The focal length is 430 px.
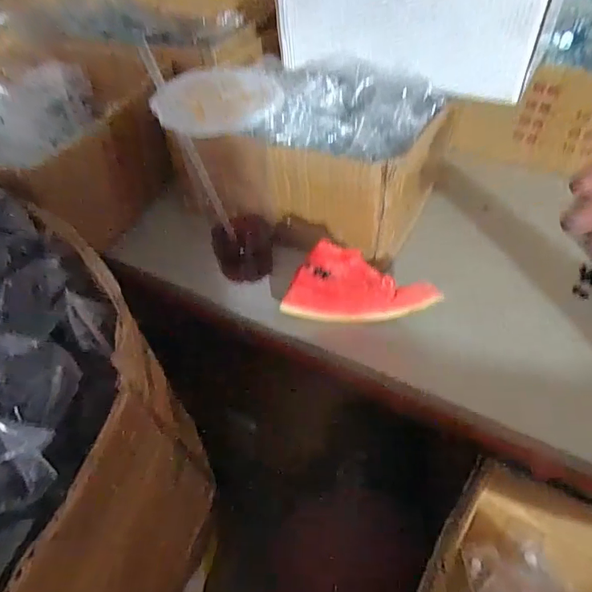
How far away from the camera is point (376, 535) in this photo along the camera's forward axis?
0.453m

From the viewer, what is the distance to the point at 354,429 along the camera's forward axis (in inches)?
19.45

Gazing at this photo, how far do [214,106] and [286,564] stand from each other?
16.96 inches

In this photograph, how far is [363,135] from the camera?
0.405 meters

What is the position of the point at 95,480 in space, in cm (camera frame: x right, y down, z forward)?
(-10.4, 9.6, 22.5)

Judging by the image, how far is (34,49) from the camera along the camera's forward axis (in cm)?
55.4

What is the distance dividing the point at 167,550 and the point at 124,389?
14.8 cm

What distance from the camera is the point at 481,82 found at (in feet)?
1.298

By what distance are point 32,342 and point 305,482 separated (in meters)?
0.323

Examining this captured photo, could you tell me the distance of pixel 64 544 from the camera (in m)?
0.207

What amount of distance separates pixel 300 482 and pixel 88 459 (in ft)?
0.997

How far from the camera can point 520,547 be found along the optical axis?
43.1 centimetres

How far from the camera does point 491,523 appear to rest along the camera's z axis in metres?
0.444

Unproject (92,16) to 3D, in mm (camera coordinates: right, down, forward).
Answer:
(-292, -402, 621)

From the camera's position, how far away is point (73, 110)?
542 millimetres

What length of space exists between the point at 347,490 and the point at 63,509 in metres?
0.337

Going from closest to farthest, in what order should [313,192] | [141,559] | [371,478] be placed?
[141,559], [313,192], [371,478]

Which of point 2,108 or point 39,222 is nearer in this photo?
point 39,222

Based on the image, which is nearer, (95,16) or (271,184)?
(271,184)

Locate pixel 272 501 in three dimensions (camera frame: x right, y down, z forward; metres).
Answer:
(-0.025, 0.220, 0.464)

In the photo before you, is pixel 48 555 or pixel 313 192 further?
pixel 313 192

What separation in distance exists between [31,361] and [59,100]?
0.413 meters

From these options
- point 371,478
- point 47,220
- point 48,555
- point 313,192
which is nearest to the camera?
point 48,555
